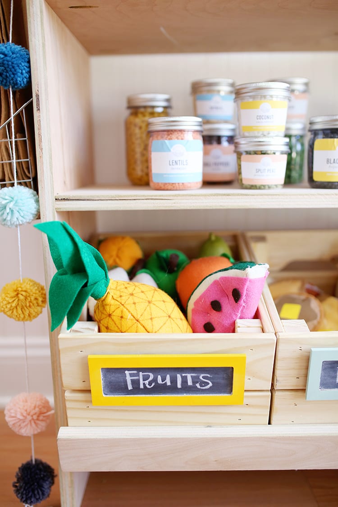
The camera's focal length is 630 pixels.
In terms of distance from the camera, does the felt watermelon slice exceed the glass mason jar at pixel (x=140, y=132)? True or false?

False.

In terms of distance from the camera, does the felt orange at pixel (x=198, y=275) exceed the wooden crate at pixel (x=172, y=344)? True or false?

True.

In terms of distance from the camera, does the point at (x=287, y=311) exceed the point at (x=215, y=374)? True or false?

True.

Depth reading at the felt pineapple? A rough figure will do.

75 cm.

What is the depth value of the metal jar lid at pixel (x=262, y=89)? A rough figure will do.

80 cm.

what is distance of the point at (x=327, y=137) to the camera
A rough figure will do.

81 cm.

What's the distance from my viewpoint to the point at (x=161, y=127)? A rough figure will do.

80 cm.

